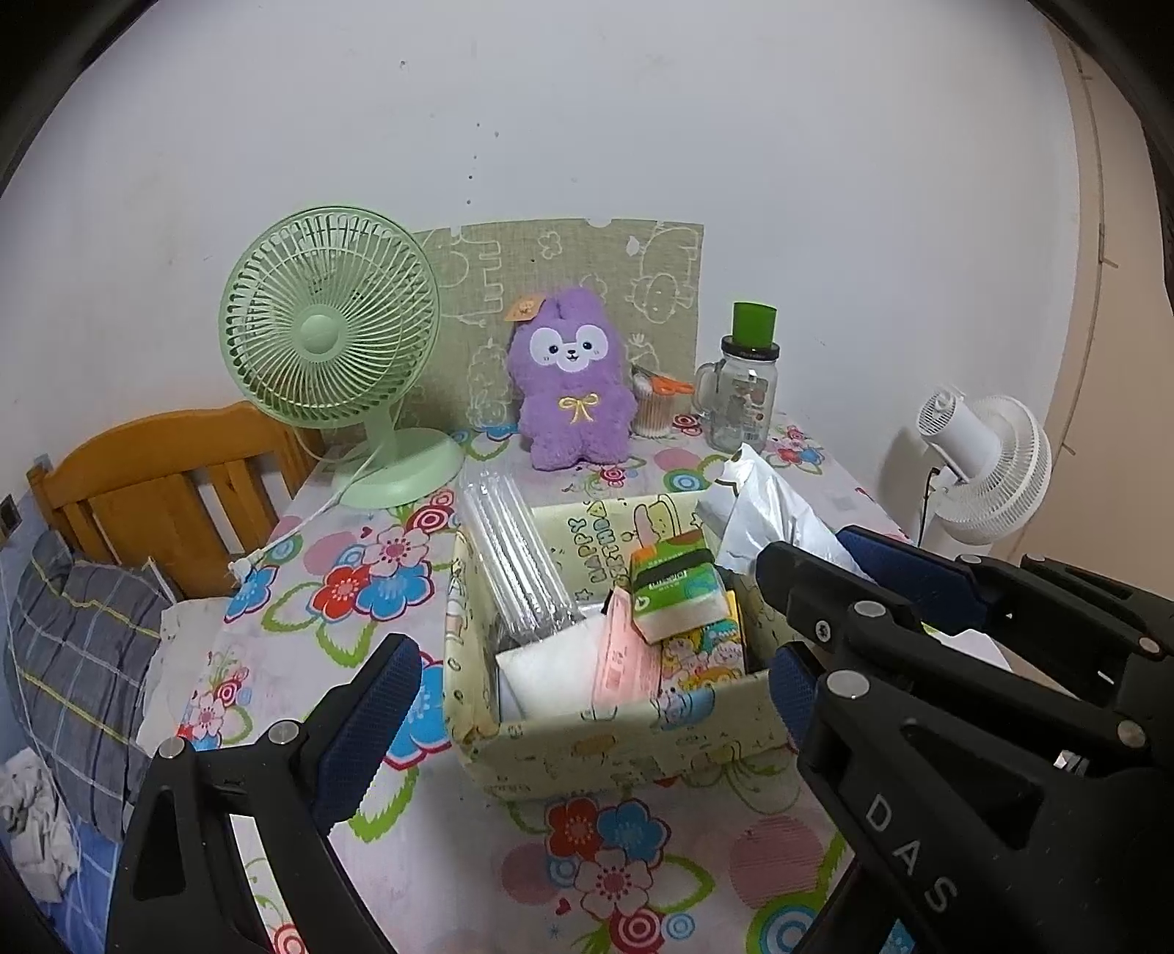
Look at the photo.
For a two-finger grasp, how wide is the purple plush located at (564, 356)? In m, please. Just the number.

0.118

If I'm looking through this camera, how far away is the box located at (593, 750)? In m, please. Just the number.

0.181

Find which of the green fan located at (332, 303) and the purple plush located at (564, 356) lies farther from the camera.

purple plush

